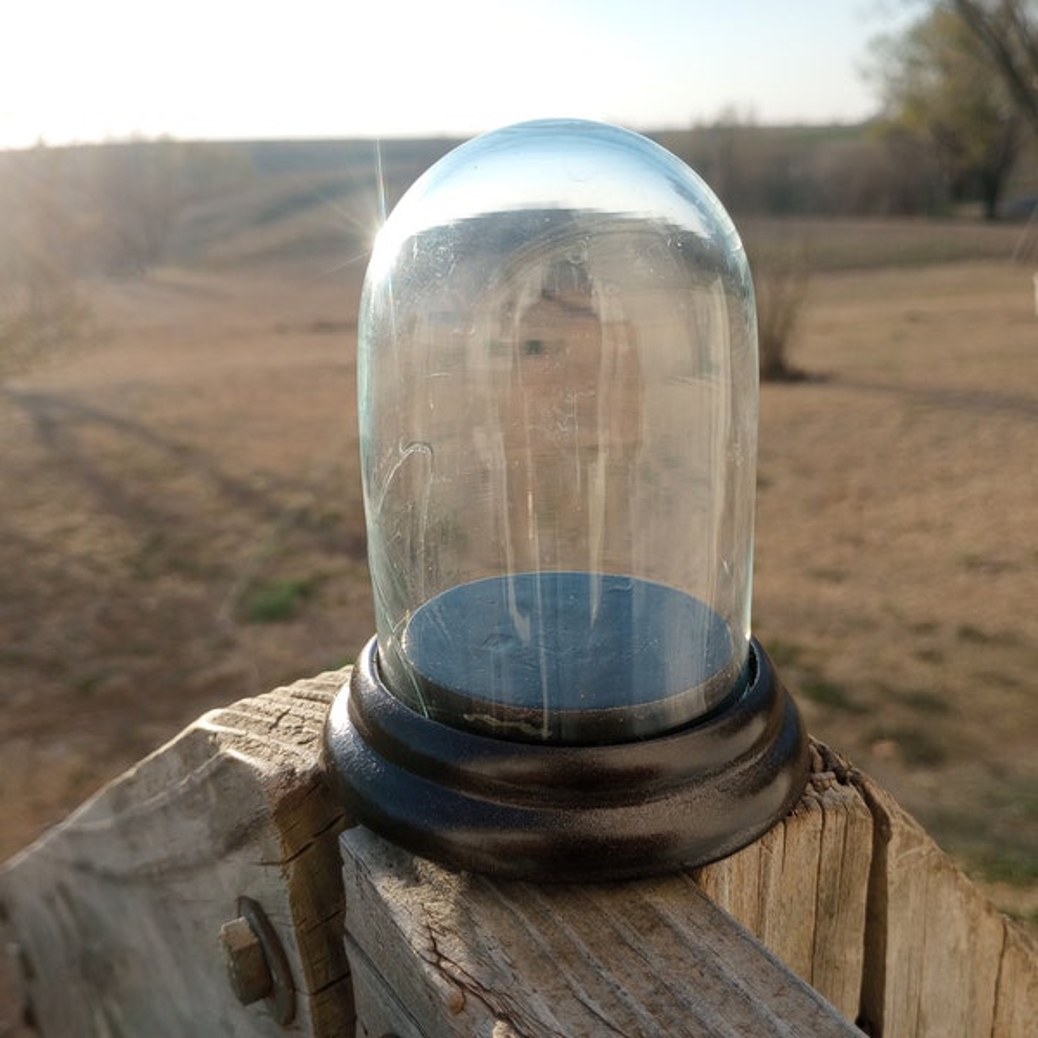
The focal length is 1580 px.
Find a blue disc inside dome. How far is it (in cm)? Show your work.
Pixel: (568, 658)
Endpoints: (405, 654), (737, 665)
Span in pixels = √((737 − 405)² + (665 − 654)²) = 332 px
Actual span ≈ 6.5 cm
Distance from the camera = focal length × actual span / span in pixels = 1580 × 6.5 / 332 = 30.9 cm
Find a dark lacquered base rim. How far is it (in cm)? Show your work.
Pixel: (566, 784)
Endpoints: (331, 777), (801, 788)
Span in pixels = √((801 − 331)² + (788 − 777)²) = 470 px
Actual span ≈ 8.1 cm
Distance from the camera = focal length × actual span / span in pixels = 1580 × 8.1 / 470 = 27.2 cm
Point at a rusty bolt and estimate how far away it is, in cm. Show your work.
Pixel: (258, 962)
Endpoints: (237, 900), (282, 1025)
Span in pixels = √((282 − 237)² + (1025 − 900)²) = 133 px
Actual span ≈ 2.5 cm
Distance from the camera = focal length × actual span / span in pixels = 1580 × 2.5 / 133 = 29.7 cm
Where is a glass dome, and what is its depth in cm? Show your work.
Pixel: (561, 438)
Endpoints: (556, 121), (566, 739)
Span in pixels = √((566 − 556)² + (739 − 121)²) = 618 px
Actual span ≈ 12.5 cm
Distance from the camera = focal length × actual span / span in pixels = 1580 × 12.5 / 618 = 32.0 cm
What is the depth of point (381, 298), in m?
0.320
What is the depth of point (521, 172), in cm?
30.9
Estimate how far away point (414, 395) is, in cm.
33.0
